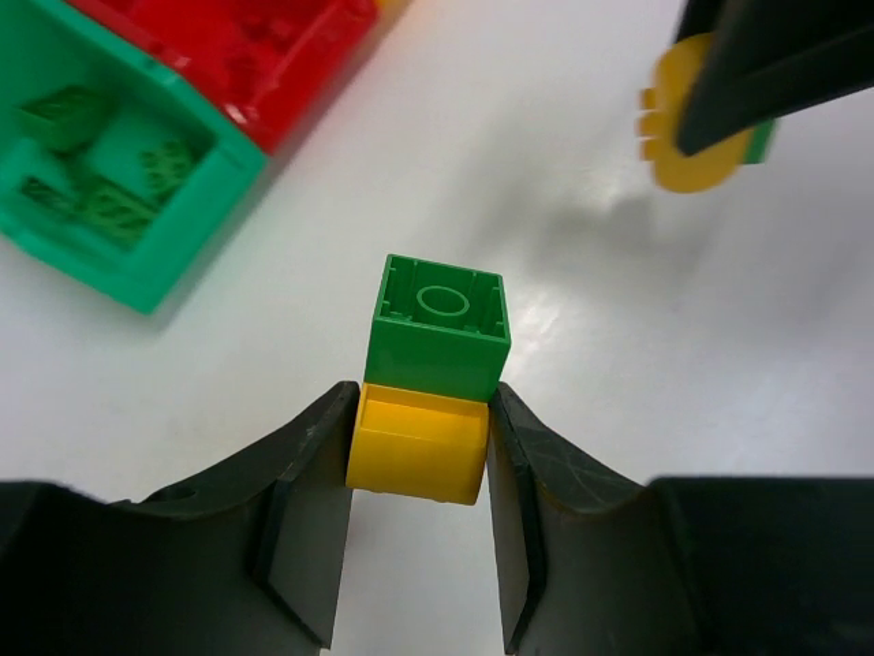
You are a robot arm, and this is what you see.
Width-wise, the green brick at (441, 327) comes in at 1.3 in.
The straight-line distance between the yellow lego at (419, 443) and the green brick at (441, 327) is 1.1 in.
